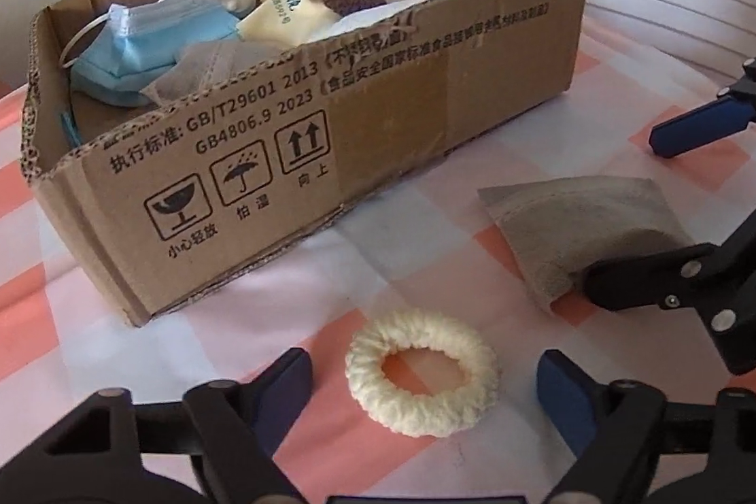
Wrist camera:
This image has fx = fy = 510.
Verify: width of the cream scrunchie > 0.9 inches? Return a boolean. true
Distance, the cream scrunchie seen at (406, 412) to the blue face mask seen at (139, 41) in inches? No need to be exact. roughly 9 inches
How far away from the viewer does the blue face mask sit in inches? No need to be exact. roughly 8 inches
